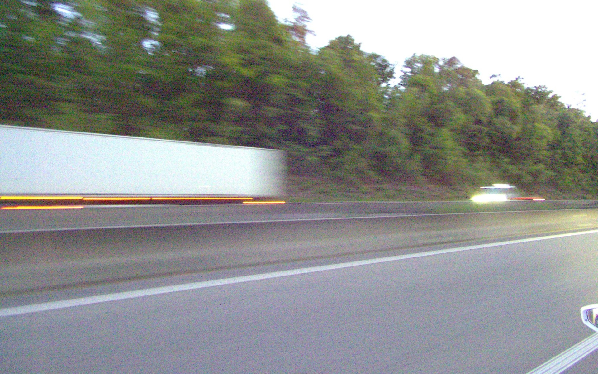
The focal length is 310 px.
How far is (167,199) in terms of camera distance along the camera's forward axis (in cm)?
1602

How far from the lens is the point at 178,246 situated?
5.29 meters

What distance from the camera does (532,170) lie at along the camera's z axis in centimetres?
6578

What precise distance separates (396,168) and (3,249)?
167 ft

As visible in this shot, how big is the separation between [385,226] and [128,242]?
5.71 meters

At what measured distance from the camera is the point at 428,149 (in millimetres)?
51657

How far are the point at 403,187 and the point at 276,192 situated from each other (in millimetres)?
31228

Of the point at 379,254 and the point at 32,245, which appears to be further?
the point at 379,254

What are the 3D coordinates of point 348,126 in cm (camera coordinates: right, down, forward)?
(719, -928, 4712)

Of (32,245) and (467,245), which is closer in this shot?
(32,245)

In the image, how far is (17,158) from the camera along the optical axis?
1467 centimetres

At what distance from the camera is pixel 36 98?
30791mm

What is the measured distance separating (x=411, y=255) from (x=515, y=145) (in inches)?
3042

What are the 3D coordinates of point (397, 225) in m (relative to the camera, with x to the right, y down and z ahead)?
(2.53, 0.91, 8.07)

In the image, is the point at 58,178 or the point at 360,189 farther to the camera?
the point at 360,189

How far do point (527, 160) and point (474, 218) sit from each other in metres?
73.9

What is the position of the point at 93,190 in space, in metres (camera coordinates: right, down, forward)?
(-9.55, 0.07, 14.10)

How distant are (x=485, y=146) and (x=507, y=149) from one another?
7708 mm

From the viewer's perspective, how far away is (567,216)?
13471 millimetres

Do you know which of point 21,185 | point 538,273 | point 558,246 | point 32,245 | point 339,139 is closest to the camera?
point 32,245

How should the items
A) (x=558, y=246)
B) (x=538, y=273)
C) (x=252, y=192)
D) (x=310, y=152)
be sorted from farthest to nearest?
(x=310, y=152) > (x=252, y=192) > (x=558, y=246) > (x=538, y=273)

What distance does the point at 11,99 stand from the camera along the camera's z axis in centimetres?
2885

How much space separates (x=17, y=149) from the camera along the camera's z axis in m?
14.6
